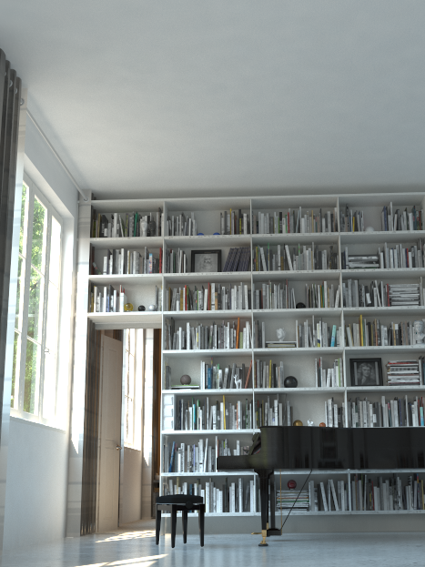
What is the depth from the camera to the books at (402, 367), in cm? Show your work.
Opposite edges: (386, 367), (418, 366)
True size across the line of sight ≈ 29.8 cm
Size in pixels = sqrt((418 - 386)^2 + (367 - 366)^2) = 32 px
Focal length ≈ 810 px
Depth = focal length * true size / size in pixels = 810 * 29.8 / 32 = 754.3 cm
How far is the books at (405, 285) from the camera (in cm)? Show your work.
Opposite edges: (390, 286), (418, 284)
True size across the line of sight ≈ 26.8 cm
Size in pixels = sqrt((418 - 390)^2 + (286 - 284)^2) = 28 px
Depth = focal length * true size / size in pixels = 810 * 26.8 / 28 = 775.3 cm
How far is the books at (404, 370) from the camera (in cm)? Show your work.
Opposite edges: (387, 370), (418, 370)
True size across the line of sight ≈ 29.1 cm
Size in pixels = 418 - 387 = 31 px
Depth = focal length * true size / size in pixels = 810 * 29.1 / 31 = 760.4 cm
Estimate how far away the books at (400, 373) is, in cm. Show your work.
Opposite edges: (387, 374), (418, 372)
True size across the line of sight ≈ 29.2 cm
Size in pixels = sqrt((418 - 387)^2 + (374 - 372)^2) = 31 px
Depth = focal length * true size / size in pixels = 810 * 29.2 / 31 = 763.0 cm
